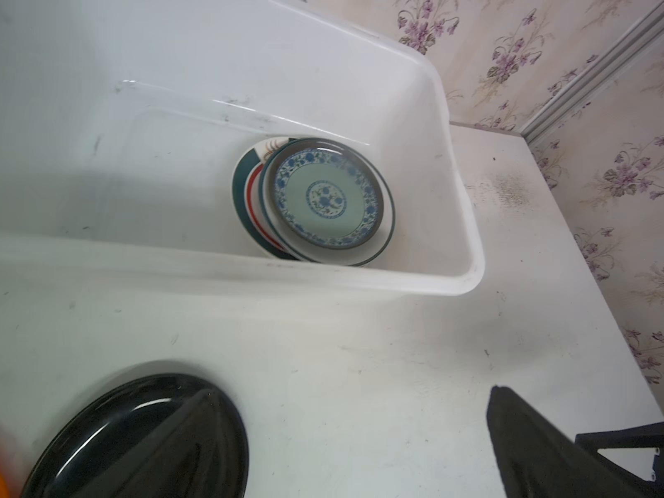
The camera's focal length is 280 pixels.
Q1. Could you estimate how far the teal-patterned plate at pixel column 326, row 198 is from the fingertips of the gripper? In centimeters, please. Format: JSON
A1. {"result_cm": 30.4}

